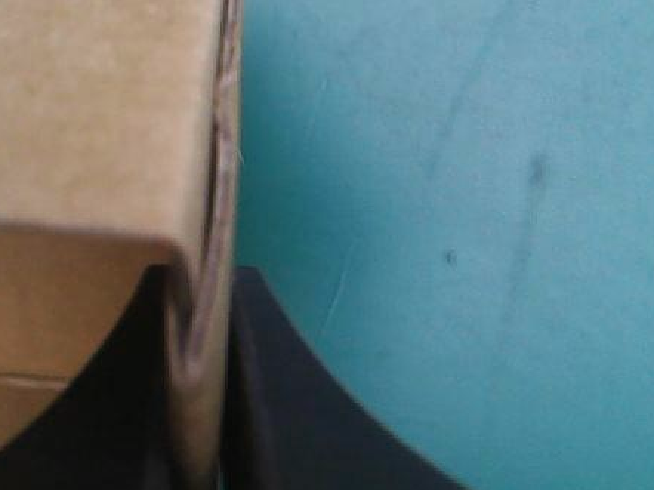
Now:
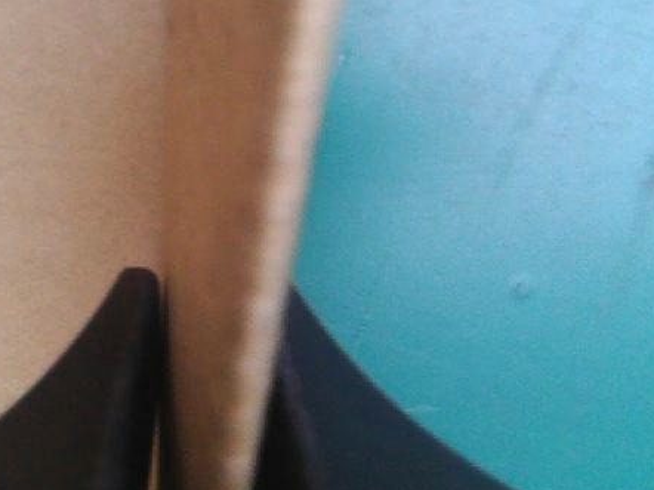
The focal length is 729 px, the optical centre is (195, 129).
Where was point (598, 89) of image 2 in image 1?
[494, 109]
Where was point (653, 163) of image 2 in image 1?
[535, 163]
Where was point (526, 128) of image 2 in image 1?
[447, 134]
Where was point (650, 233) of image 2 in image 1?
[537, 214]
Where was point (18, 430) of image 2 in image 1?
on the gripper
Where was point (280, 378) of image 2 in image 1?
on the gripper
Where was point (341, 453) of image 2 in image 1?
on the gripper
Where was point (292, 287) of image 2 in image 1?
on the gripper
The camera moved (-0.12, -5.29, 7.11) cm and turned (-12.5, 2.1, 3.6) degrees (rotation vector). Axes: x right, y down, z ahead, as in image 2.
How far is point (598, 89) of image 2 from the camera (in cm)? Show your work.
Match in image 1: (494, 109)
Lens distortion: small
With the camera's turn undone = (494, 109) rotated by (12.5, -2.1, -3.6) degrees = (466, -71)
Disparity in y = -71 − 89 = -160 px
Pixels from centre = -71 − 129 = -200 px
Depth = (focal length × move down − pixels from centre × move ahead) / disparity = (729 × (-5.29) − (-200) × 7.11) / (-160) = (-3856.41 − (-1422)) / (-160) = -2434.41 / (-160) = 15.2 cm
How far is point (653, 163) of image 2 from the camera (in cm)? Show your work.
Match in image 1: (535, 163)
Lens distortion: small
With the camera's turn undone = (535, 163) rotated by (12.5, -2.1, -3.6) degrees = (505, -17)
Disparity in y = -17 − 163 = -180 px
Pixels from centre = -17 − 129 = -146 px
Depth = (focal length × move down − pixels from centre × move ahead) / disparity = (729 × (-5.29) − (-146) × 7.11) / (-180) = (-3856.41 − (-1038.06)) / (-180) = -2818.35 / (-180) = 15.7 cm
